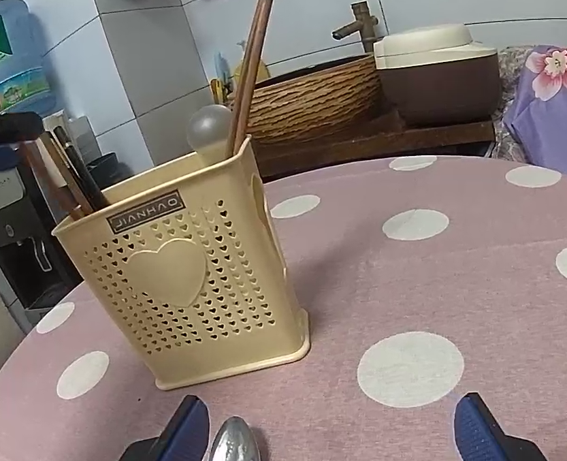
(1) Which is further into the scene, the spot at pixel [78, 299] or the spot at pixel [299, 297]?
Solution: Probably the spot at pixel [78, 299].
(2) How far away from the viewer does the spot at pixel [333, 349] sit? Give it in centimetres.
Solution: I'd estimate 29.5 cm.
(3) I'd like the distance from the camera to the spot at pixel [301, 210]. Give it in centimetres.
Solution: Depth: 55.4 cm.
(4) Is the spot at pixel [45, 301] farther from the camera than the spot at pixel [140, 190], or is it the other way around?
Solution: The spot at pixel [45, 301], it's more distant.
